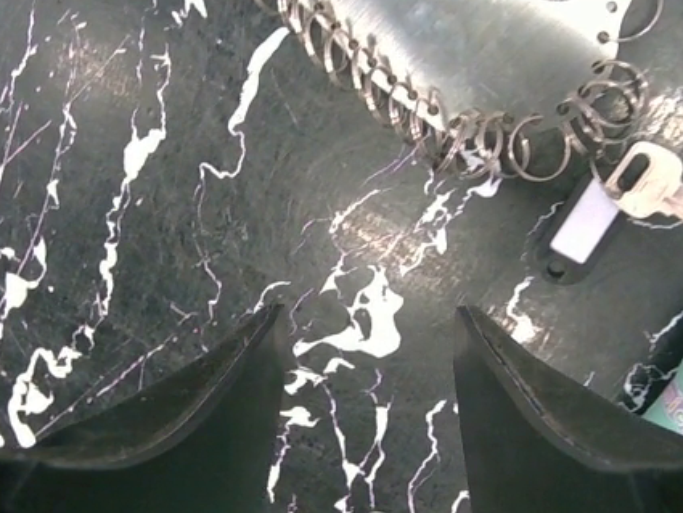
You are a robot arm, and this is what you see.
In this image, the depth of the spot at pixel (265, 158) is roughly 26.0 cm.
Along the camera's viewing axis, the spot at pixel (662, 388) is 23.4 cm out.
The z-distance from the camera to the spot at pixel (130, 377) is 31.7 cm.
